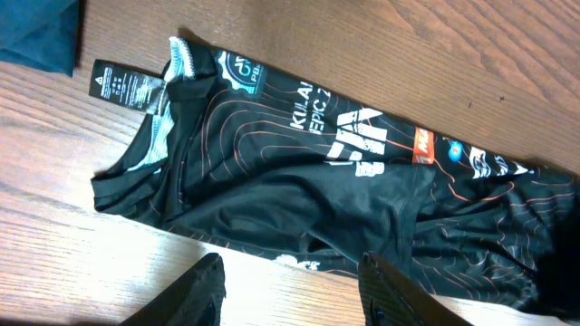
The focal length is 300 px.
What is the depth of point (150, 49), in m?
0.232
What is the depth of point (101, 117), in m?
0.241
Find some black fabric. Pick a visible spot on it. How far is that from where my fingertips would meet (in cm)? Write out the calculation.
Where the fingertips would meet: pixel (289, 267), depth ~ 9.5 cm
Black fabric: pixel (303, 181), depth ~ 27.6 cm
Forward = object depth - fingertip depth = 27.6 - 9.5 = 18.1 cm
Right of the fingertips ~ 1.1 cm
Down from the fingertips ~ -1.7 cm
Distance = sqrt(forward**2 + right**2 + down**2) = sqrt(18.1**2 + 1.1**2 + (-1.7)**2) = 18.2 cm
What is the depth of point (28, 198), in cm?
25.0
